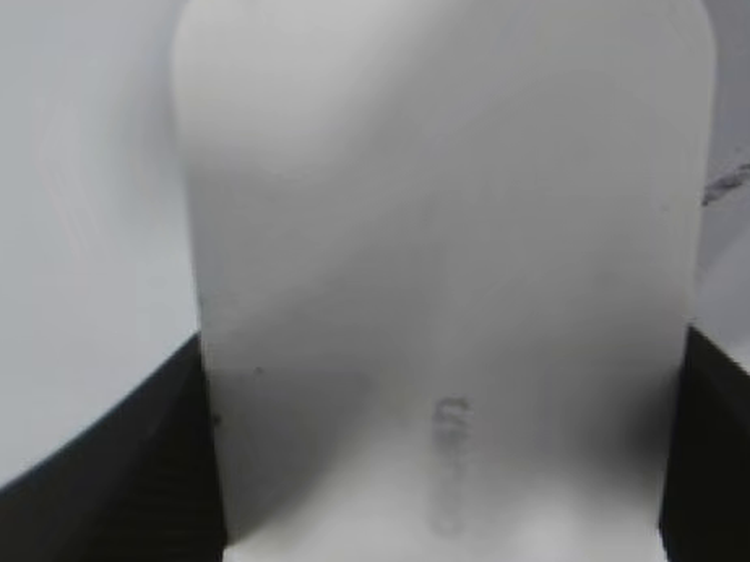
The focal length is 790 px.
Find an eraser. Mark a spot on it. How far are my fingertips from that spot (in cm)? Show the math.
Where the fingertips would meet: at (444, 374), depth ≈ 12.1 cm
Eraser: at (439, 220), depth ≈ 9.2 cm
Forward = object depth - fingertip depth = 9.2 - 12.1 = -2.9 cm
Right of the fingertips ≈ 0.0 cm
Down from the fingertips ≈ -2.4 cm
Straight-line distance = √(forward² + right² + down²) = √((-2.9)² + 0.0² + (-2.4)²) = 3.8 cm
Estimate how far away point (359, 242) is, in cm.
9.3
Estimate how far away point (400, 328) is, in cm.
9.7
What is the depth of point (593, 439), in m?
0.103
